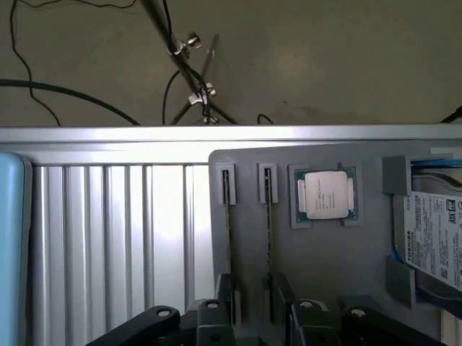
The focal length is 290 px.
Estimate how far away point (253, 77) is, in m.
1.125
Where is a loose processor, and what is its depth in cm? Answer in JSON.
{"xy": [326, 195], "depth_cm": 25.1}
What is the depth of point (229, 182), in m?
0.245
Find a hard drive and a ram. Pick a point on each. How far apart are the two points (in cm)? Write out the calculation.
Hard drive: pixel (433, 238), depth ≈ 20.5 cm
Ram: pixel (268, 217), depth ≈ 25.7 cm
Gap in the image plane ≈ 11.4 cm
Depth gap = 25.7 − 20.5 = 5.2 cm
Distance = √(gap in the image plane² + depth gap²) = √(11.4² + 5.2²) = 12.5 cm
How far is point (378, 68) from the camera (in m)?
1.121
